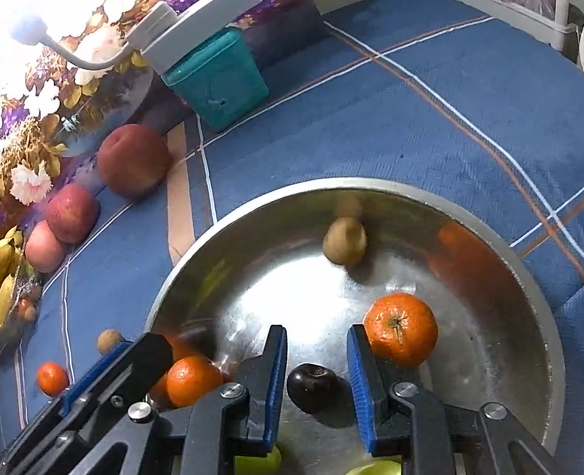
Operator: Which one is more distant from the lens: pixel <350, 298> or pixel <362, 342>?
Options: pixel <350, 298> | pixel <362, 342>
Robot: pixel <350, 298>
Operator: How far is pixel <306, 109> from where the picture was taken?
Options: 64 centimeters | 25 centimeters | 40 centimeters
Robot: 25 centimeters
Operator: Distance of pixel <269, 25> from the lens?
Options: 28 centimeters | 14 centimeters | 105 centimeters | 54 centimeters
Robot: 28 centimeters
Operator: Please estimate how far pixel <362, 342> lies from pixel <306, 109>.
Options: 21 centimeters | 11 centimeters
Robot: 21 centimeters
